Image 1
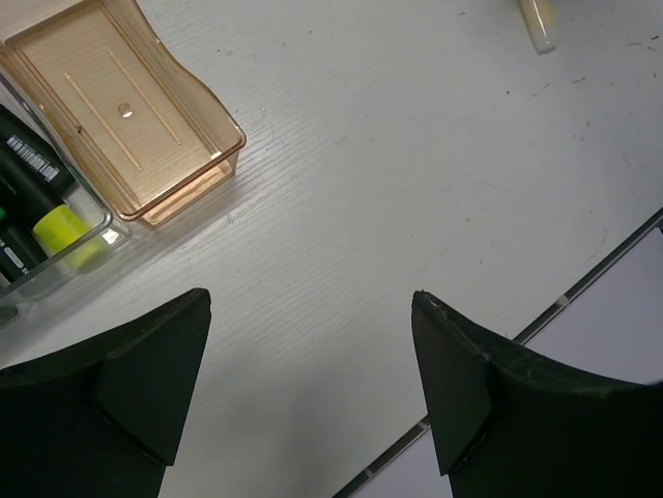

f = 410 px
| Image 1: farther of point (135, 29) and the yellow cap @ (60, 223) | Point (135, 29). |
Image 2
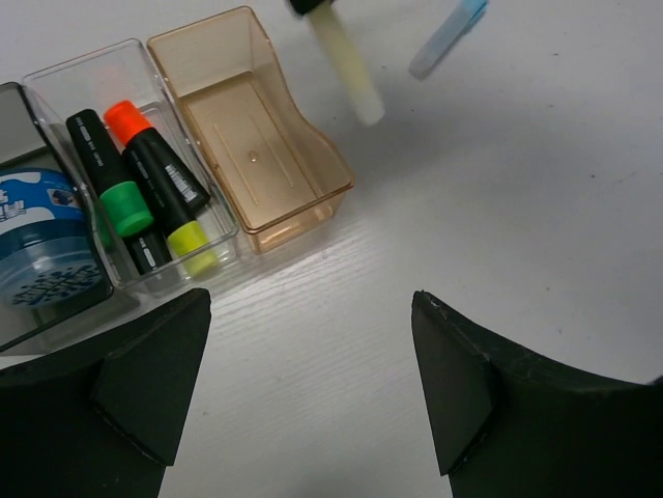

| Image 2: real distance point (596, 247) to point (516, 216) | 3.0 inches. |
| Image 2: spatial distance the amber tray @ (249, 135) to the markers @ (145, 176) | 3.6 inches. |
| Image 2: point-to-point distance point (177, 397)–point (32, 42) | 14.6 inches. |
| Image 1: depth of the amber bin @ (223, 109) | 8.9 inches. |
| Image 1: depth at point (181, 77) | 9.5 inches. |
